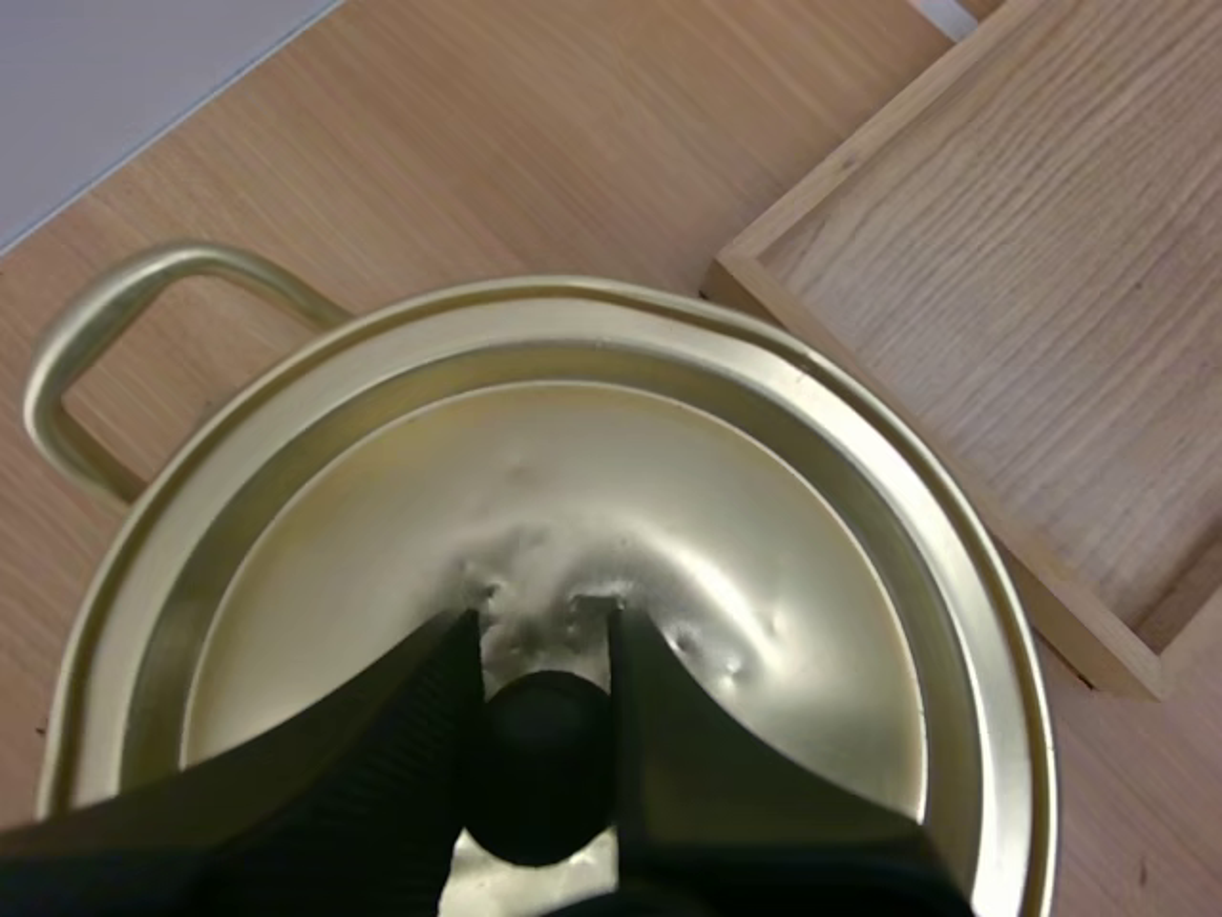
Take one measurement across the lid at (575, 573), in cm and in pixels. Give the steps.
Real size ≈ 16.0 cm
Opposite edges: (125, 526), (1023, 621)
Size in pixels = √((1023 − 125)² + (621 − 526)²) = 903 px
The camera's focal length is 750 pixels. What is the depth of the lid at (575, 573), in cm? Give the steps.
Distance from the camera = focal length × real size / size in pixels = 750 × 16.0 / 903 = 13.3 cm
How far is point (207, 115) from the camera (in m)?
0.222
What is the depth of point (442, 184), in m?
0.223
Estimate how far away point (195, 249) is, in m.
0.125
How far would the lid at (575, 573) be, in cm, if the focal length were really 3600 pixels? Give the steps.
Distance from the camera = focal length × real size / size in pixels = 3600 × 16.0 / 903 = 63.8 cm
